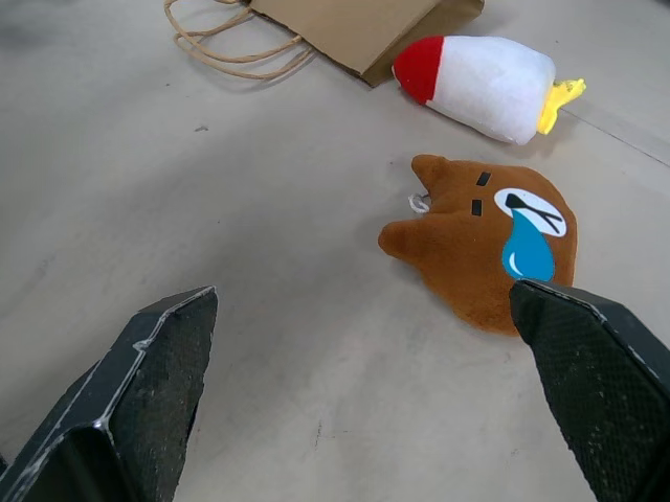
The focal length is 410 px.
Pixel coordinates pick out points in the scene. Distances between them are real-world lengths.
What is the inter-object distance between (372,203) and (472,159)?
0.264ft

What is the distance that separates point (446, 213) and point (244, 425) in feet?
0.461

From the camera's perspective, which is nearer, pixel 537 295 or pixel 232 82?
pixel 537 295

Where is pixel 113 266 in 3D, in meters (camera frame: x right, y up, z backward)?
(-0.116, -0.008, -0.220)

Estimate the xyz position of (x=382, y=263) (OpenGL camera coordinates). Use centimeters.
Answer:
(2.9, -0.6, -23.0)

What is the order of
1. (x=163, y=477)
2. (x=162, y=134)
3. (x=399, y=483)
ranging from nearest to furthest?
(x=163, y=477) < (x=399, y=483) < (x=162, y=134)

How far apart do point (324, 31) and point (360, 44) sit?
0.033 m

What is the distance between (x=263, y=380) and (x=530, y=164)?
21.9 centimetres

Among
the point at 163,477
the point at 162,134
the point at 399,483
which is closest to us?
the point at 163,477

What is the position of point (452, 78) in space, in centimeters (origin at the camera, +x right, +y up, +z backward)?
(8.2, 11.6, -27.6)

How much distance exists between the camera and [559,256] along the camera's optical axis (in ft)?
0.675

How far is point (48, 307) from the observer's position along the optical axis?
206mm

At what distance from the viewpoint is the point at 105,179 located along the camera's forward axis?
0.248m

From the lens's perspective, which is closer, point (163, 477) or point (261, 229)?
point (163, 477)

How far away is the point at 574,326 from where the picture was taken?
78 mm

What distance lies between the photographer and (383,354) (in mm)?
204

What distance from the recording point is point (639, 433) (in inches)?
2.46

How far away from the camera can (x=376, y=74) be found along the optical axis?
310 millimetres

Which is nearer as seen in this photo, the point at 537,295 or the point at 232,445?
the point at 537,295

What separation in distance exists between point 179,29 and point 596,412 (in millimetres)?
363

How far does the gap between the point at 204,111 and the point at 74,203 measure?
0.103 m

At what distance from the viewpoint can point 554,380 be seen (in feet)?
0.283

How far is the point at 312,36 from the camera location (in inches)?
12.73
